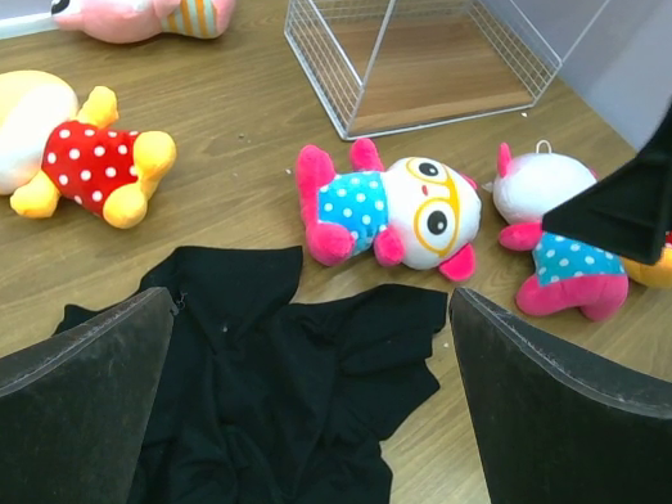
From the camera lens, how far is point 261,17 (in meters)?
0.67

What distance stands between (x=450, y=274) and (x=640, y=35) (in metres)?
0.48

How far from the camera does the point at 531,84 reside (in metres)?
0.71

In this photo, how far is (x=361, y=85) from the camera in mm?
518

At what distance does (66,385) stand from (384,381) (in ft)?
1.22

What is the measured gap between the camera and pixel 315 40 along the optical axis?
25.72 inches

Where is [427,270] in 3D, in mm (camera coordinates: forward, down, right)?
(523, 19, 94)

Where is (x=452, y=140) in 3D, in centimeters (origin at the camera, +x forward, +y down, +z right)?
(63.1, -14.0, 14.7)

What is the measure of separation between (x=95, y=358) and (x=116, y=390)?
1.4cm

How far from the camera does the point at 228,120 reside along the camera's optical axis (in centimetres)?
56.3

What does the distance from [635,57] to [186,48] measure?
61.5 centimetres

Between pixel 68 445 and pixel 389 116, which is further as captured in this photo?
pixel 389 116

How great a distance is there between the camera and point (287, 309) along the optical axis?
444 mm

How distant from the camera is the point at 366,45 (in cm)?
66.8

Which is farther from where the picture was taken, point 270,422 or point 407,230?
point 407,230

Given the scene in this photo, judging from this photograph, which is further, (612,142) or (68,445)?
(612,142)

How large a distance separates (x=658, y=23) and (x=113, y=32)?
69.1cm

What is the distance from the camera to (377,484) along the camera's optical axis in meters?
0.39

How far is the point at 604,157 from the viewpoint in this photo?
0.69 meters

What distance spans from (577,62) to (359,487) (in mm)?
704

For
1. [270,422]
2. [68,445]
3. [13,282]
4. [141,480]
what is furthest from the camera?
[13,282]

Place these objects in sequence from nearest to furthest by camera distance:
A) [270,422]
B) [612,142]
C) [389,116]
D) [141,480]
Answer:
[141,480] → [270,422] → [389,116] → [612,142]

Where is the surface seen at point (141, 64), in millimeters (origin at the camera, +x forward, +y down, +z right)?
(575, -219, -227)
